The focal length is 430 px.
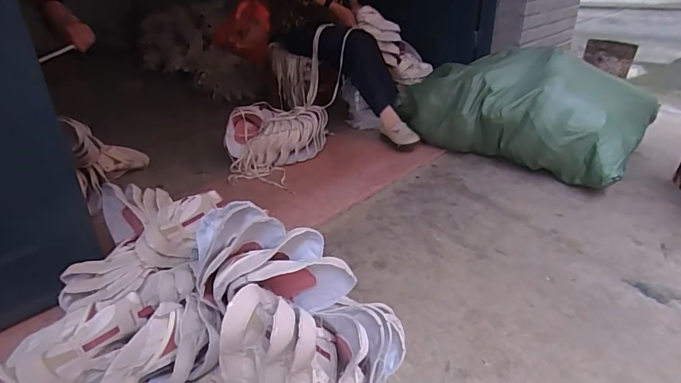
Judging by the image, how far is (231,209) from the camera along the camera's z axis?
2.511ft

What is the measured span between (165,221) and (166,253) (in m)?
0.077

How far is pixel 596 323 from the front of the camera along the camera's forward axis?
99.8 centimetres

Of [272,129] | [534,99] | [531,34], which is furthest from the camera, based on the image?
[531,34]

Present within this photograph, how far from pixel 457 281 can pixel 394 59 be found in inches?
47.71

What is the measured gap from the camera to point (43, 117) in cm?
89.4

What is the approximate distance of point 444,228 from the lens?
4.345ft

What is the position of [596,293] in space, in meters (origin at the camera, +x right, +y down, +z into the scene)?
(0.647, 0.258, 1.087)

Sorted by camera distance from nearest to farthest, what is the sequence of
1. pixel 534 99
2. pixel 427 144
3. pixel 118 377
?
pixel 118 377
pixel 534 99
pixel 427 144

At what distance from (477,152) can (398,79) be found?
56.0cm

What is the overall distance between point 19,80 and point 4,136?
0.115m

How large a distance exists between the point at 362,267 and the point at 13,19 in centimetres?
91.8

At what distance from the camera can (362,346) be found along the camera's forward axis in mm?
616

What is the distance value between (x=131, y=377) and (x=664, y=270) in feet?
4.302

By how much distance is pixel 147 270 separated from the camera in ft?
3.043

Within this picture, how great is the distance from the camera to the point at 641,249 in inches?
49.53

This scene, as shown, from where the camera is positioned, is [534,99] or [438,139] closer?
[534,99]

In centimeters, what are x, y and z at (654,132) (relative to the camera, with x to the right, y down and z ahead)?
(153.2, -28.6, 210.1)

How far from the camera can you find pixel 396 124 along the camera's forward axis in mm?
1801

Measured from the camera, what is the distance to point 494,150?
170.1 cm

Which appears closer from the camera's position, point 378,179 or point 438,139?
point 378,179

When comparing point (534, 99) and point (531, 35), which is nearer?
point (534, 99)

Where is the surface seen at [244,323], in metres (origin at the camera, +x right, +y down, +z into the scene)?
(-0.125, 0.174, 0.565)
